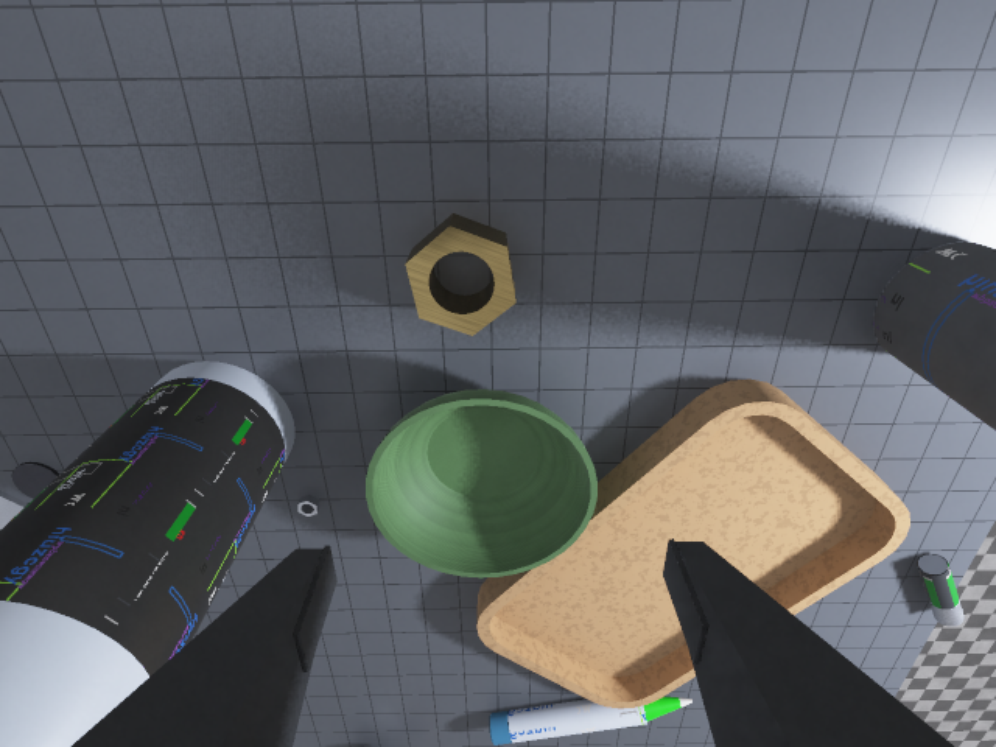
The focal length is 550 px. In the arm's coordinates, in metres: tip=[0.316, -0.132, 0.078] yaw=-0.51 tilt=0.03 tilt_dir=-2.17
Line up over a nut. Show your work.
Nut: at (453, 304)
Going straight down, the gripper lands at: (496, 301)
Gap right in the picture: about -0.017 m
Gap up in the picture: about 0.004 m
Picture right, in the arm's axes = (cos(yaw), sin(yaw)) = (cos(-0.51), sin(-0.51)) = (0.873, -0.488)
Picture up, in the arm's axes = (-sin(yaw), cos(yaw)) = (0.488, 0.873)
Move = gap right * picture right + gap up * picture up = -0.017 * (0.873, -0.488) + 0.004 * (0.488, 0.873) = (-0.013, 0.012) m
Target = tip + move = (0.316, -0.132) + (-0.013, 0.012) = (0.303, -0.120) m
Distance to move = sqrt((-0.013)^2 + 0.012^2) = 0.018 m
Lined up to begin with (within 0.02 m)? 0.018 < 0.02, so yes
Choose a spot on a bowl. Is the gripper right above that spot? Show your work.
Bowl: at (481, 484)
Going straight down, the gripper lands at: (496, 301)
Gap right in the picture: about -0.009 m
Gap up in the picture: about -0.097 m
Picture right, in the arm's axes = (cos(yaw), sin(yaw)) = (cos(-0.51), sin(-0.51)) = (0.873, -0.488)
Picture up, in the arm's axes = (-sin(yaw), cos(yaw)) = (0.488, 0.873)
Move = gap right * picture right + gap up * picture up = -0.009 * (0.873, -0.488) + (-0.097) * (0.488, 0.873) = (-0.055, -0.080) m
Target = tip + move = (0.316, -0.132) + (-0.055, -0.080) = (0.261, -0.212) m
Distance to move = sqrt((-0.055)^2 + (-0.080)^2) = 0.097 m
Lined up (within 0.02 m)? 0.097 >= 0.02, so no
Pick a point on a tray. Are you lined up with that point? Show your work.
Tray: at (710, 497)
Going straight down, the gripper lands at: (496, 301)
Gap right in the picture: about 0.109 m
Gap up in the picture: about -0.109 m
Picture right, in the arm's axes = (cos(yaw), sin(yaw)) = (cos(-0.51), sin(-0.51)) = (0.873, -0.488)
Picture up, in the arm's axes = (-sin(yaw), cos(yaw)) = (0.488, 0.873)
Move = gap right * picture right + gap up * picture up = 0.109 * (0.873, -0.488) + (-0.109) * (0.488, 0.873) = (0.042, -0.148) m
Target = tip + move = (0.316, -0.132) + (0.042, -0.148) = (0.358, -0.280) m
Distance to move = sqrt(0.042^2 + (-0.148)^2) = 0.154 m
Lined up (within 0.02 m)? 0.154 >= 0.02, so no
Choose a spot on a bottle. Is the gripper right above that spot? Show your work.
Bottle: at (131, 548)
Going straight down, the gripper lands at: (496, 301)
Gap right in the picture: about -0.108 m
Gap up in the picture: about -0.035 m
Picture right, in the arm's axes = (cos(yaw), sin(yaw)) = (cos(-0.51), sin(-0.51)) = (0.873, -0.488)
Picture up, in the arm's axes = (-sin(yaw), cos(yaw)) = (0.488, 0.873)
Move = gap right * picture right + gap up * picture up = -0.108 * (0.873, -0.488) + (-0.035) * (0.488, 0.873) = (-0.111, 0.022) m
Target = tip + move = (0.316, -0.132) + (-0.111, 0.022) = (0.205, -0.110) m
Distance to move = sqrt((-0.111)^2 + 0.022^2) = 0.113 m
Lined up (within 0.02 m)? 0.113 >= 0.02, so no
